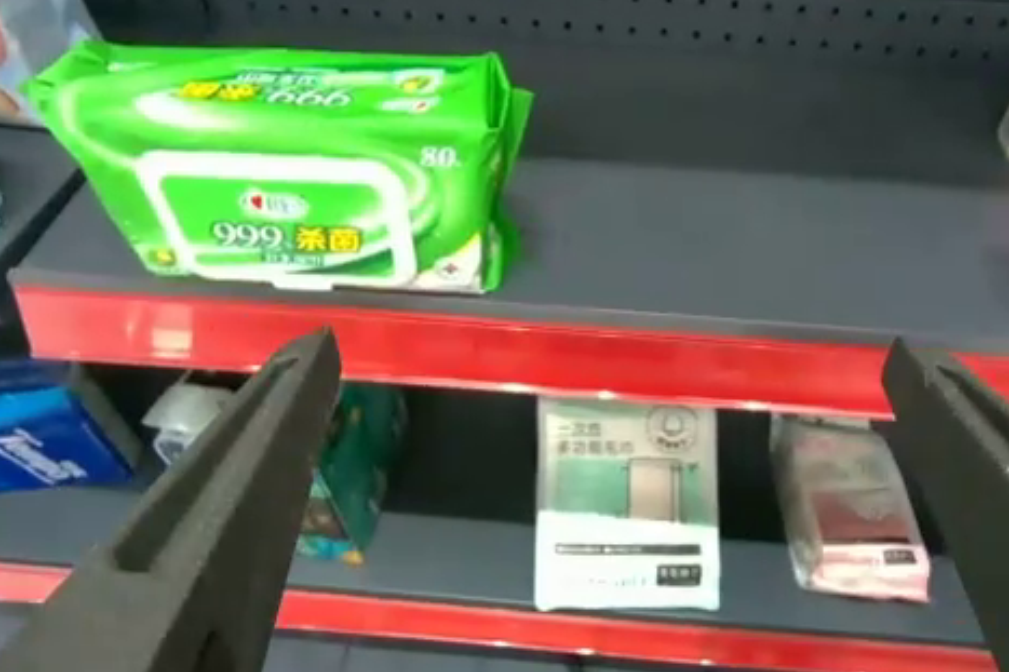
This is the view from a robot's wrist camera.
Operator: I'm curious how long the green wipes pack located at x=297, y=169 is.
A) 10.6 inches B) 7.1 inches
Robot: B
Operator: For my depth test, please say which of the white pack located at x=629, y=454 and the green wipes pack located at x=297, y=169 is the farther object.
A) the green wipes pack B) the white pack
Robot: B
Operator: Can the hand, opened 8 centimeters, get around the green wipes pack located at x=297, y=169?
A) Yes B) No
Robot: B
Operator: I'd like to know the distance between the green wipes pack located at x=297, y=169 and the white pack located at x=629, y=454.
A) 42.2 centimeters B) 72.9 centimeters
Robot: A
